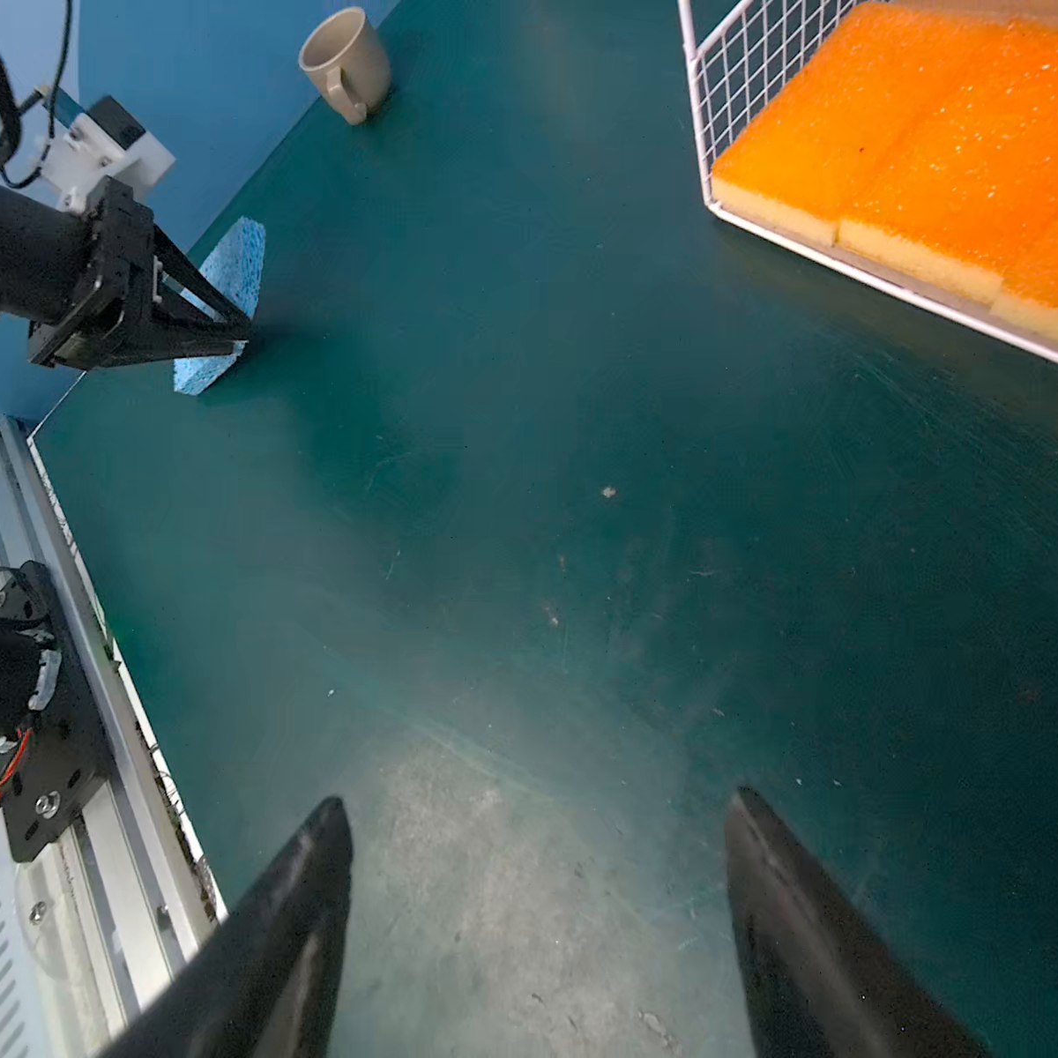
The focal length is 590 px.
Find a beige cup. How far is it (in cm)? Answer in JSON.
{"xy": [340, 56], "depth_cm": 46.9}
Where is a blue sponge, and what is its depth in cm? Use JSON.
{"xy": [234, 262], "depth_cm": 42.5}
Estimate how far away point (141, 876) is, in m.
0.309
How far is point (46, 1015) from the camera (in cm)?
29.5
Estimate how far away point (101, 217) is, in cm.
30.0
